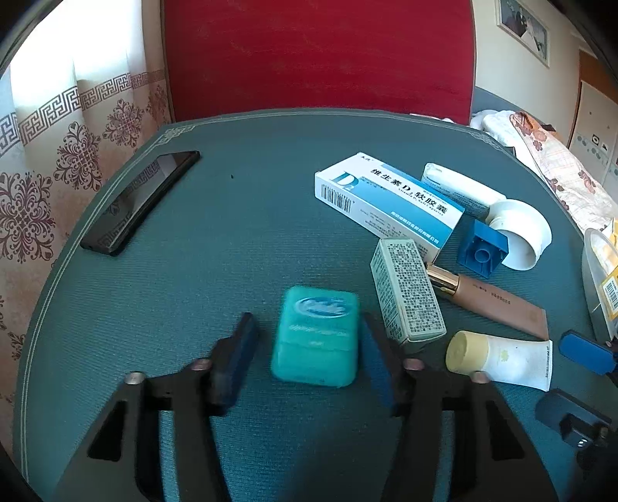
Query: I'd like to know the width of the floss box at (316, 335). Tell me briefly.
Result: Width-wise, the floss box at (316, 335) comes in at 3.8 cm.
Query: How far does the table at (232, 239) sit from the floss box at (316, 335)? Answer in a sentence.
Result: The distance separating the floss box at (316, 335) and the table at (232, 239) is roughly 9.8 cm.
Query: The floss box at (316, 335) and the table at (232, 239): which is further from the camera? Answer in a sentence.
Result: Comparing the floss box at (316, 335) with the table at (232, 239), the object at greater depth is the table.
